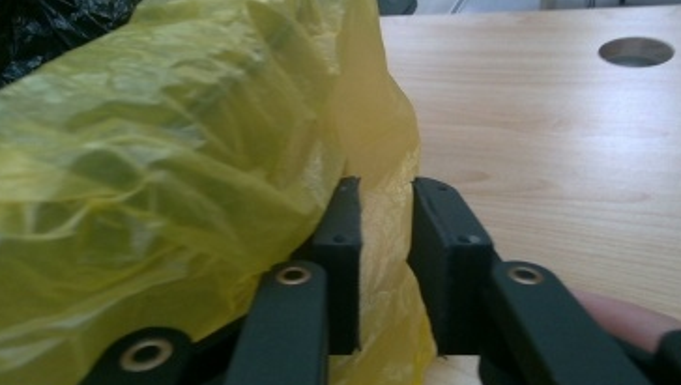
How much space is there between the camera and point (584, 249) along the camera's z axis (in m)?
0.200

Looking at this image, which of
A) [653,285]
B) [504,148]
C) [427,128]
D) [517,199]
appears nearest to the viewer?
[653,285]

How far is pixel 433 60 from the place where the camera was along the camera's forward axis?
1.207ft

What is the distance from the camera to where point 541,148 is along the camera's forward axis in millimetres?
256

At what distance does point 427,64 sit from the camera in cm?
36.5

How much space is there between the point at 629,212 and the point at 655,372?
0.188m

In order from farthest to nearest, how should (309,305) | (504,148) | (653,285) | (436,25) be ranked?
1. (436,25)
2. (504,148)
3. (653,285)
4. (309,305)

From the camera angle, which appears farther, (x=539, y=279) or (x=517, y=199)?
(x=517, y=199)

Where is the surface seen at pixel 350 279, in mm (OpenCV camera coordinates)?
(2, 16, 76)

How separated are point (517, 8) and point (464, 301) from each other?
201.4cm

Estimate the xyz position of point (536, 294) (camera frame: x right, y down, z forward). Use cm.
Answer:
(3.1, 1.6, 6.4)

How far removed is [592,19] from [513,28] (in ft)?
0.219

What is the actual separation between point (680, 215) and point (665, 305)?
5.6cm

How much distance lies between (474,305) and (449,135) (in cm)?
22.6

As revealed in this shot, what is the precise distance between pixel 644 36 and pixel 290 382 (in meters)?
0.398

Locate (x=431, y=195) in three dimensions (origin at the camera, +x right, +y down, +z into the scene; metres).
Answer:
(0.021, 0.001, 0.093)

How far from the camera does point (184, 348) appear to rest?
0.058 metres

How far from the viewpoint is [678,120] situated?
0.245 metres

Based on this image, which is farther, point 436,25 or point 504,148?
point 436,25

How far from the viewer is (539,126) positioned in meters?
0.272

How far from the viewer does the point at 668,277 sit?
0.180 meters

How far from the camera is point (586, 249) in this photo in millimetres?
200

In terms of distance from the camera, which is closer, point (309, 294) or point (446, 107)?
point (309, 294)
